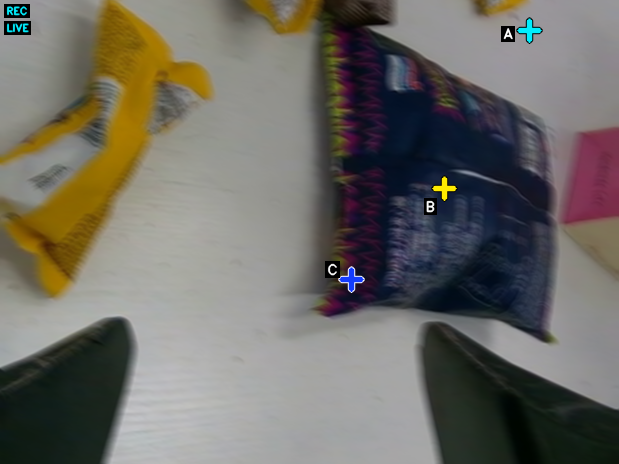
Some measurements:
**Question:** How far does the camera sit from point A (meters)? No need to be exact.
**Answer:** 0.51 m

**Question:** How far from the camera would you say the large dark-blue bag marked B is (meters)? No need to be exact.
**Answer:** 0.32 m

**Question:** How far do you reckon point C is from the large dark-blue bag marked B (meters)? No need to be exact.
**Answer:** 0.08 m

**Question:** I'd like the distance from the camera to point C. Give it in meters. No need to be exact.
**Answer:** 0.31 m

